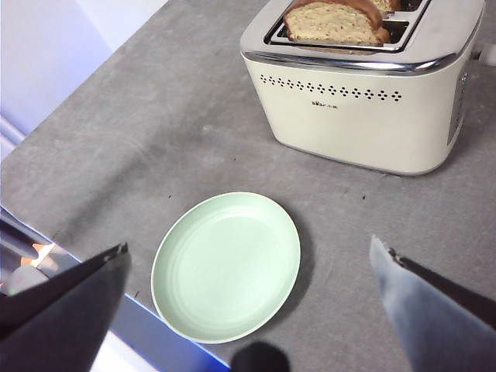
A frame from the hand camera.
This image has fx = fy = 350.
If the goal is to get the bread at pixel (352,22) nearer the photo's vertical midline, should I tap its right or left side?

Right.

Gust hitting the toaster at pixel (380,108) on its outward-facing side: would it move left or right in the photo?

Left.

